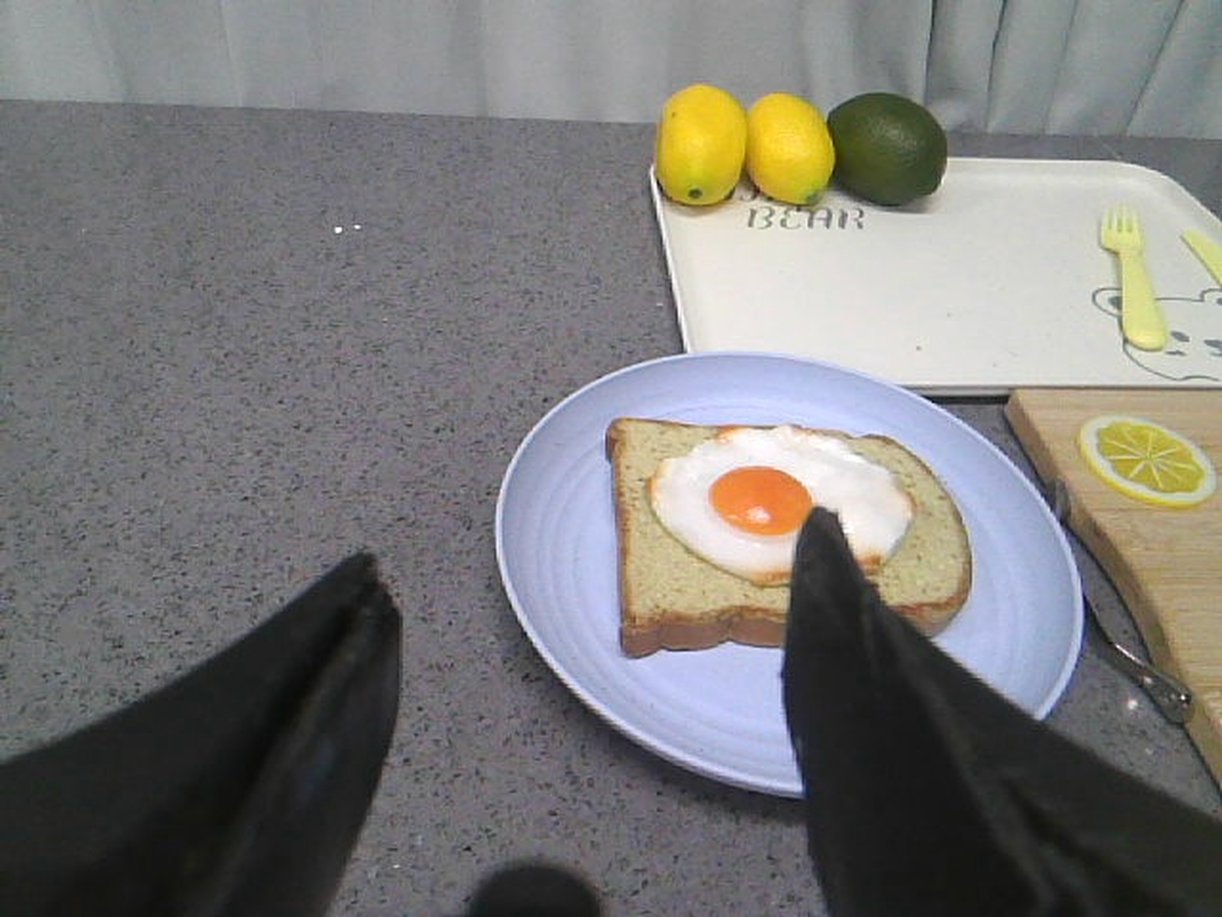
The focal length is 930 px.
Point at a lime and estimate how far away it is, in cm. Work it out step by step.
Position in the image: (886, 148)
Opposite edges: (883, 93), (895, 205)
Span in pixels = √((895 − 883)² + (205 − 93)²) = 113 px
Physical span ≈ 7.4 cm
Distance from the camera = focal length × physical span / span in pixels = 930 × 7.4 / 113 = 60.9 cm
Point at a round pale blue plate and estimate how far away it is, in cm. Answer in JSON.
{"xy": [573, 574], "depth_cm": 37.4}
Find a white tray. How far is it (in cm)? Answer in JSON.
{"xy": [919, 287], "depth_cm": 56.9}
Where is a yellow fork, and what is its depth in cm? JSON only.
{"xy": [1137, 279], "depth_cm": 56.9}
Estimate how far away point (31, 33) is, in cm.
67.3
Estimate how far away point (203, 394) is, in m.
0.461
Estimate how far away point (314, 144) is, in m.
0.680
